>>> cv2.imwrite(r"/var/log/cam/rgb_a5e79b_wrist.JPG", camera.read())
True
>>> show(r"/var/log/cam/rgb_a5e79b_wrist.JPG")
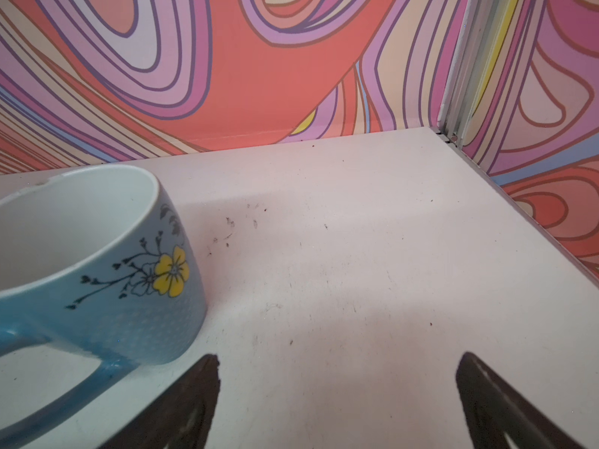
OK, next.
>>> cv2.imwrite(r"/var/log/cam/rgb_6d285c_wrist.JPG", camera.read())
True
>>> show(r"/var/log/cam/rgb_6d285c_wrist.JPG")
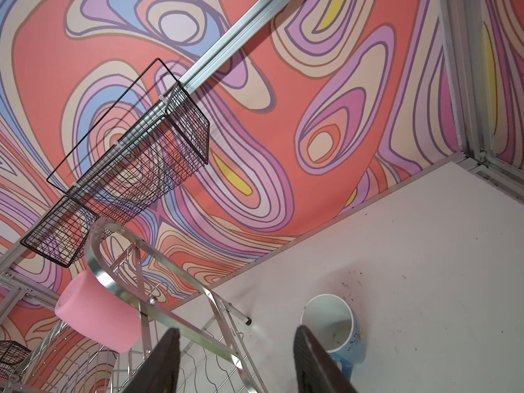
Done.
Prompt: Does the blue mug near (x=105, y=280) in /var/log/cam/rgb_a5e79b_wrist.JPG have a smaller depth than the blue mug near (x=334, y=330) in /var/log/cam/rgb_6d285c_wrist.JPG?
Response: yep

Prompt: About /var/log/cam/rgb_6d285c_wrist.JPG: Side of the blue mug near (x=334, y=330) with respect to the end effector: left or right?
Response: right

